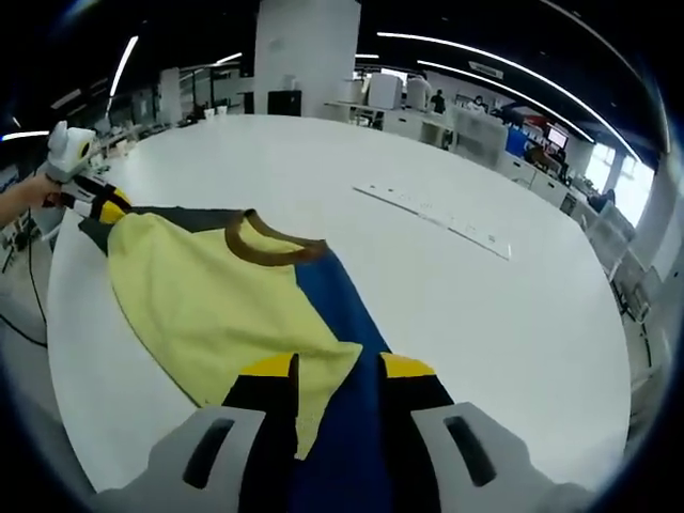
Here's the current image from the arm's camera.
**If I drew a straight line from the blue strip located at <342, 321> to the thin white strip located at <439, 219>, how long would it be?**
249 mm

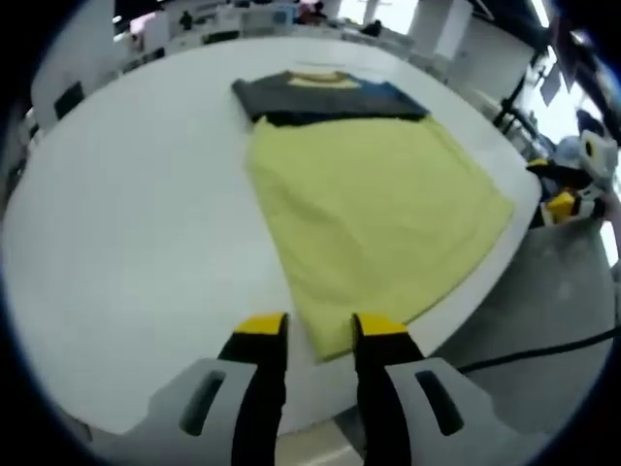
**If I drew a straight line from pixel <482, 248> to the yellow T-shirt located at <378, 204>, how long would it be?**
141 mm

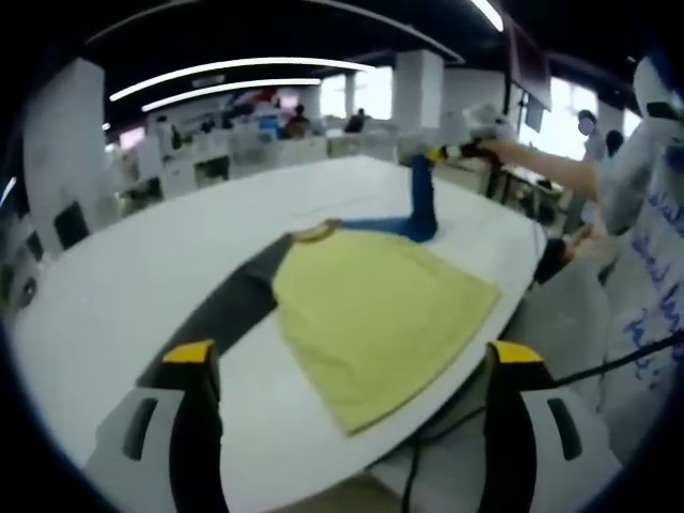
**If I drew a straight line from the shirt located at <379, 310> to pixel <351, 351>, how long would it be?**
89 mm

